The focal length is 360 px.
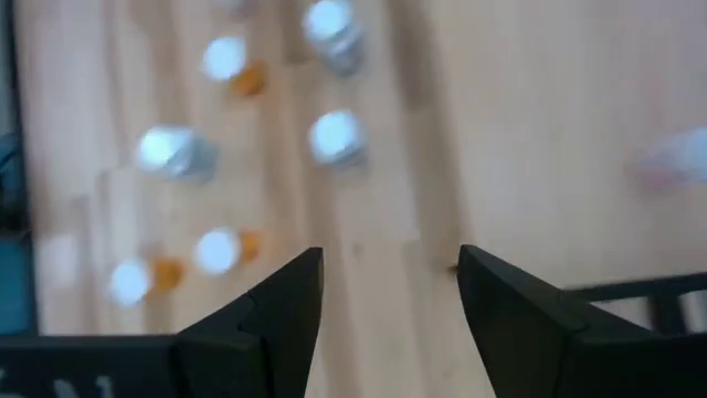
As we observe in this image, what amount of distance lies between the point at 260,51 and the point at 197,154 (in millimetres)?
153

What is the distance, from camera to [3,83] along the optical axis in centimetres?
48.4

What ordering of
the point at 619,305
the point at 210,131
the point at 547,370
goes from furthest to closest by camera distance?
the point at 210,131 > the point at 619,305 > the point at 547,370

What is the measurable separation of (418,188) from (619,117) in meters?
0.233

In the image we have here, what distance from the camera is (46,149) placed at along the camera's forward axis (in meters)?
0.471

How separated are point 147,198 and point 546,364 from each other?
0.491 meters

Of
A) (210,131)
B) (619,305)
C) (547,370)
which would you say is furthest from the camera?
(210,131)

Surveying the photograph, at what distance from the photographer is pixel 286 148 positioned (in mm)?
433

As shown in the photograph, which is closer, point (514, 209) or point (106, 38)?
point (514, 209)

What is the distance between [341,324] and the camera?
41.3 centimetres

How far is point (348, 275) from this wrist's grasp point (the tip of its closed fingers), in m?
0.314

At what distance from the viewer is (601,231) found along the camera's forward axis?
1.269 ft

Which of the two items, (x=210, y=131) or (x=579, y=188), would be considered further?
(x=210, y=131)

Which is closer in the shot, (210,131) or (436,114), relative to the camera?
(436,114)

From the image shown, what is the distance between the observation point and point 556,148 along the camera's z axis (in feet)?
1.304

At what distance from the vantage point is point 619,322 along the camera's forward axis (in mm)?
61

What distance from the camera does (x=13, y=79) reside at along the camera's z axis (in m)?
0.483

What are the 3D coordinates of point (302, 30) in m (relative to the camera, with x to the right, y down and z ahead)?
(-0.069, -0.212, 0.440)

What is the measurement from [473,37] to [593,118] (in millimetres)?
163

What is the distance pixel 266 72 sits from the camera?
442 mm

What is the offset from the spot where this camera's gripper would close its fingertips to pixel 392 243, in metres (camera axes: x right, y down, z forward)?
(0.030, 0.029, 0.303)

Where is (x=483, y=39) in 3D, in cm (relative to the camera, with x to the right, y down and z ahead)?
(14.6, -18.9, 41.3)

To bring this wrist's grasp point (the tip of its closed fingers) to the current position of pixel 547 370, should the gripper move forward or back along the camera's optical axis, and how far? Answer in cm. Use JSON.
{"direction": "back", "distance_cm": 4.5}

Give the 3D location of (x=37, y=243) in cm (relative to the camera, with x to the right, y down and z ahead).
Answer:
(-42.1, 5.4, 46.4)

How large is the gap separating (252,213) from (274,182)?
4.6 centimetres

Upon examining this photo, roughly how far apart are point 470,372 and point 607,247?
0.202m

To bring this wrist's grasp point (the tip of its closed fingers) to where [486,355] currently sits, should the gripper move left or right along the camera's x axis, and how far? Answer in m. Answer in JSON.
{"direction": "right", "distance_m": 0.021}
